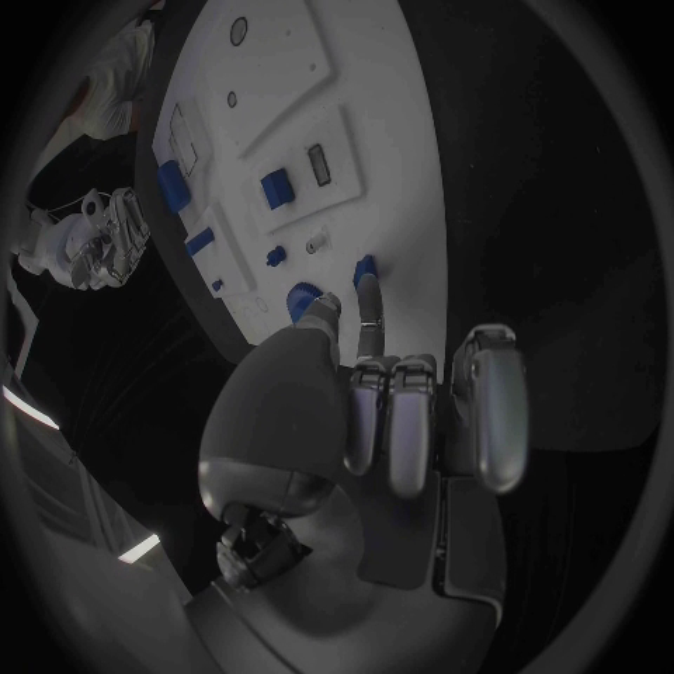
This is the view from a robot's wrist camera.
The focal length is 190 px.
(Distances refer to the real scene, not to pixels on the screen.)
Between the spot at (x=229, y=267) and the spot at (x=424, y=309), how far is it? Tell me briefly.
Estimated: 0.238 m.
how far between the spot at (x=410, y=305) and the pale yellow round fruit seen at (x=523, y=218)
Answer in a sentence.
I can't answer that: there isn't a pale yellow round fruit in the photo.
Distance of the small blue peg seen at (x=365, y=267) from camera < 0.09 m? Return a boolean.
false
